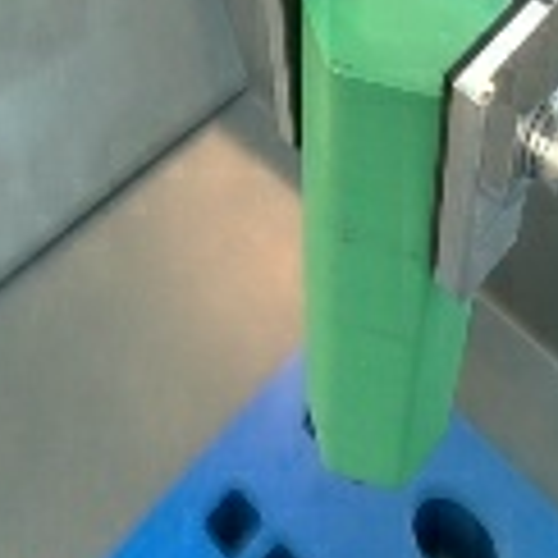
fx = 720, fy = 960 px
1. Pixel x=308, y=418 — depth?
Seen from the camera, pixel x=308, y=418 lies at a depth of 0.379 m.
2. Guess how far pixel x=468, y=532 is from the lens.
From the lens, pixel x=468, y=532 is about 0.356 m away.
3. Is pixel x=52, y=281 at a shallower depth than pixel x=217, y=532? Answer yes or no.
no
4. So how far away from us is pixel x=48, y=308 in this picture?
The camera depth at pixel x=48, y=308 is 0.507 m.
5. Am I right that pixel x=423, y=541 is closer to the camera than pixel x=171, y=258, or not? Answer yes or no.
yes
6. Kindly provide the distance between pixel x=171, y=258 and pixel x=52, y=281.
Measured in 3D, the distance from pixel x=171, y=258 to pixel x=52, y=281 is 0.083 m.
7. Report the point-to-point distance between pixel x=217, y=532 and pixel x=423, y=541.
Going straight from pixel x=217, y=532 to pixel x=423, y=541 covers 0.108 m.
